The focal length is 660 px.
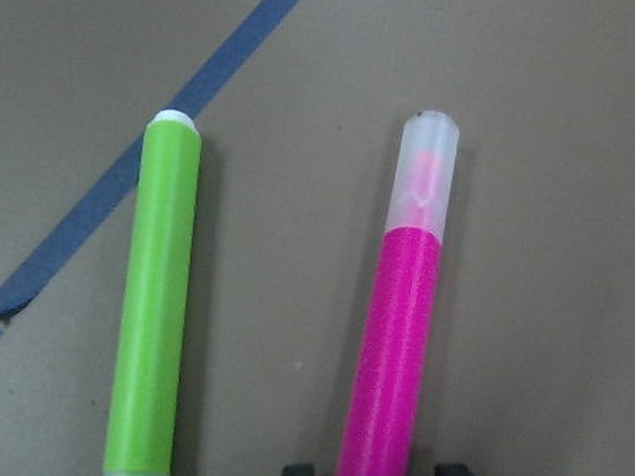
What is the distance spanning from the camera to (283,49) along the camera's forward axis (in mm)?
212

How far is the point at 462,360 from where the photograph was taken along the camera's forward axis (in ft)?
0.552

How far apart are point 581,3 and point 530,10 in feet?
0.054

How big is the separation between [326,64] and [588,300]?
0.343ft

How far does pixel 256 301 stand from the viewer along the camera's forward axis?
0.178 m

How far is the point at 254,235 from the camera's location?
0.186 meters

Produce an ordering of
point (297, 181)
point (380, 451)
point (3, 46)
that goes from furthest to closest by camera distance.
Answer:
1. point (3, 46)
2. point (297, 181)
3. point (380, 451)

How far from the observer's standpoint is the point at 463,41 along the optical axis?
209 mm

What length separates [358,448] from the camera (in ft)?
0.478

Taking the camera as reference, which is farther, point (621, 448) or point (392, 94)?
point (392, 94)

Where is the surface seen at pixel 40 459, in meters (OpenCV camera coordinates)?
(-0.070, 0.056, 0.164)

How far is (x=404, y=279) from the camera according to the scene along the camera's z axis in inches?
6.47

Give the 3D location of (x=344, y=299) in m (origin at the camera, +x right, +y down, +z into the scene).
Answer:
(0.007, 0.016, 0.177)

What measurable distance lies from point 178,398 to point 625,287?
4.75 inches

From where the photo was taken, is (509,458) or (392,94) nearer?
(509,458)

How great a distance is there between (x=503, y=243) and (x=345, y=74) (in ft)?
0.235

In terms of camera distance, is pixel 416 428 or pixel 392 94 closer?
pixel 416 428

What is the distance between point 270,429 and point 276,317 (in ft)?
0.096

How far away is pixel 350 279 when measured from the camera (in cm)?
17.9

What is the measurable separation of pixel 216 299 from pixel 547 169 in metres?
0.100

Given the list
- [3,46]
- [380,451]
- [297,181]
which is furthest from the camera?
[3,46]

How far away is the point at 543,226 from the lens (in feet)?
0.597

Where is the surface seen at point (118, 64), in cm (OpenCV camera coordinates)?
(-6.3, -5.5, 21.3)
